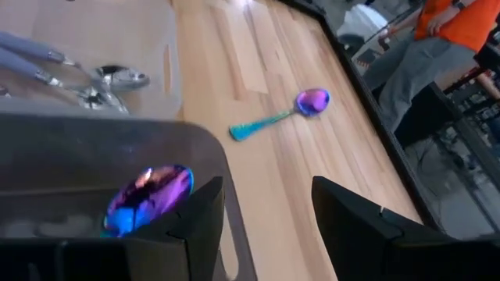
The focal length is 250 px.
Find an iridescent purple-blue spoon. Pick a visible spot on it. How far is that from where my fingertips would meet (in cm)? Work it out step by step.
Where the fingertips would meet: pixel (272, 185), depth ≈ 10.9 cm
Iridescent purple-blue spoon: pixel (148, 194), depth ≈ 17.1 cm
Ahead = object depth − fingertip depth = 17.1 − 10.9 = 6.2 cm
Right of the fingertips ≈ -7.8 cm
Down from the fingertips ≈ 1.7 cm
Total distance = √(ahead² + right² + down²) = √(6.2² + (-7.8)² + 1.7²) = 10.1 cm
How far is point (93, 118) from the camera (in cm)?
13.6
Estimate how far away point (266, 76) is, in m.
0.395
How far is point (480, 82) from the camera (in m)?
2.471
